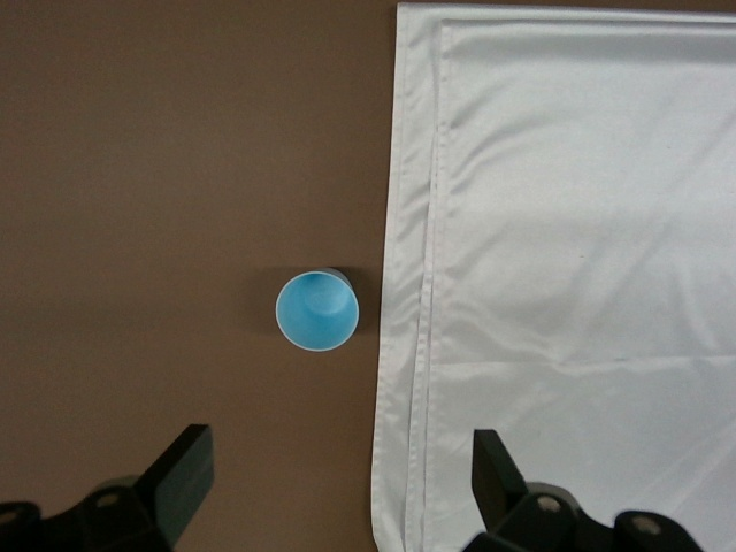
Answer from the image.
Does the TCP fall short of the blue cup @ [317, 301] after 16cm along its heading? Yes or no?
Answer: yes
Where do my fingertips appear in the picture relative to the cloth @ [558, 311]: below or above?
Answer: below
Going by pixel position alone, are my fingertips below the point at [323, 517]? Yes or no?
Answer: no
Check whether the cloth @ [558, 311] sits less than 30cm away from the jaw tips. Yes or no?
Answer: no
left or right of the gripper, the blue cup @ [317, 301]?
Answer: left
